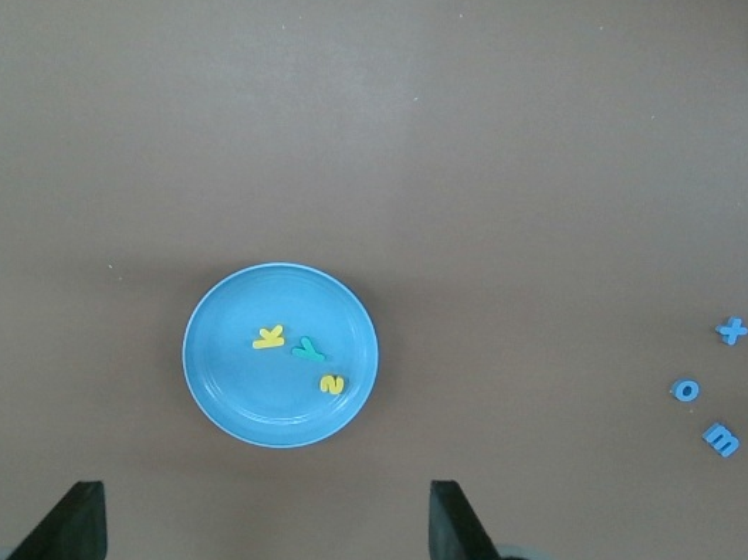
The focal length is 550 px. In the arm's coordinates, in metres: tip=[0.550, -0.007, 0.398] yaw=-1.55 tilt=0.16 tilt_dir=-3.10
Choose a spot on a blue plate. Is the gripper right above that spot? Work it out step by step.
Blue plate: pixel (257, 386)
Going straight down, the gripper lands at: (291, 249)
Gap right in the image ~ -0.040 m
Gap up in the image ~ -0.145 m
Image right, in the arm's axes = (cos(yaw), sin(yaw)) = (cos(-1.55), sin(-1.55)) = (0.021, -1.000)
Image up, in the arm's axes = (-sin(yaw), cos(yaw)) = (1.000, 0.021)
Move = gap right * image right + gap up * image up = -0.040 * (0.021, -1.000) + (-0.145) * (1.000, 0.021) = (-0.146, 0.037) m
Goal = tip + move = (0.550, -0.007) + (-0.146, 0.037) = (0.404, 0.030) m
Distance to move = sqrt((-0.146)**2 + 0.037**2) = 0.151 m
Lined up (within 0.02 m)? 0.151 >= 0.02, so no
